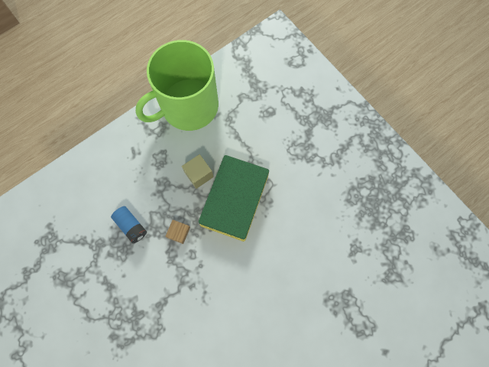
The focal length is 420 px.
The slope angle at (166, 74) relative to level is 90°.
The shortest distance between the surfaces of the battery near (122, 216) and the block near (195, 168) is 9.4 cm.
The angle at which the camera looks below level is 74°.
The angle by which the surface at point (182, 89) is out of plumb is 90°.
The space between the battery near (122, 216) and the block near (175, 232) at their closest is 2.8 cm.
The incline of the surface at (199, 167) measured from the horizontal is 0°.
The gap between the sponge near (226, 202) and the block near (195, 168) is 0.7 cm.
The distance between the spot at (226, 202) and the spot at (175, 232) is 8.5 cm.
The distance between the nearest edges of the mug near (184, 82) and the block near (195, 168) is 5.3 cm.
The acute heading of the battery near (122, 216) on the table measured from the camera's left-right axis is 48°.
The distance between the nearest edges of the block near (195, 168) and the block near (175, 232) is 5.7 cm.
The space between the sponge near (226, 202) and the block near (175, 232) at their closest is 1.5 cm.
